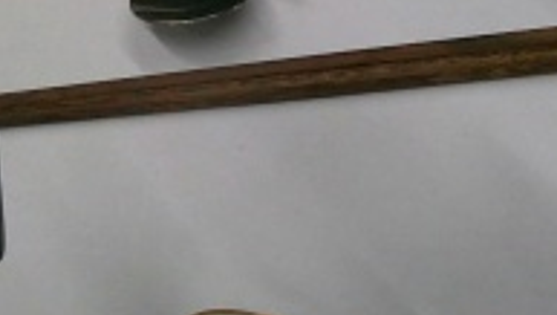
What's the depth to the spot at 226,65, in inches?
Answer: 6.8 inches
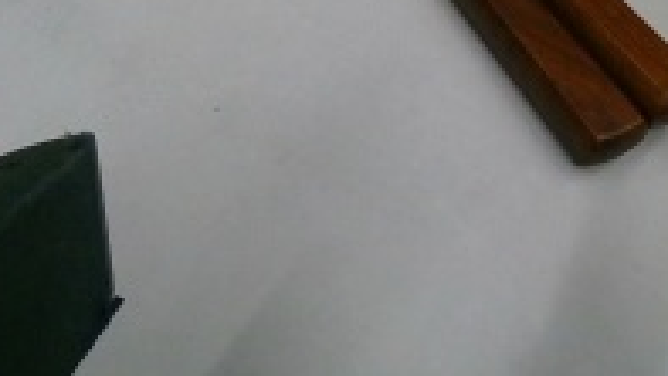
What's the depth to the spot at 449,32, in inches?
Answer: 6.7 inches
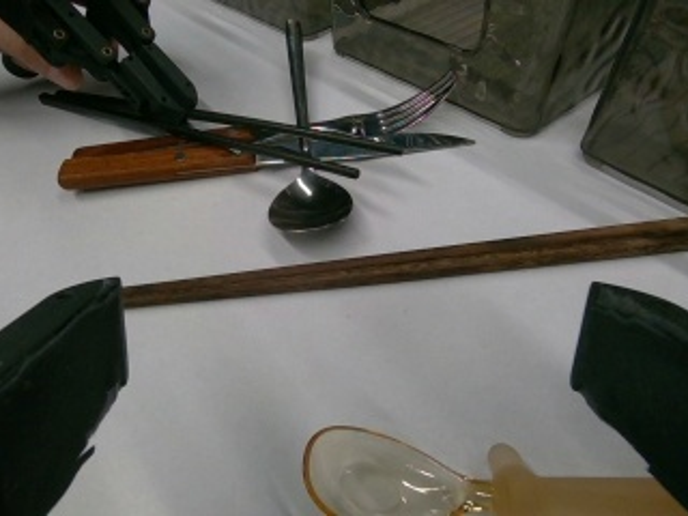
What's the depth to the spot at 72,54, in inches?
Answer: 8.9 inches
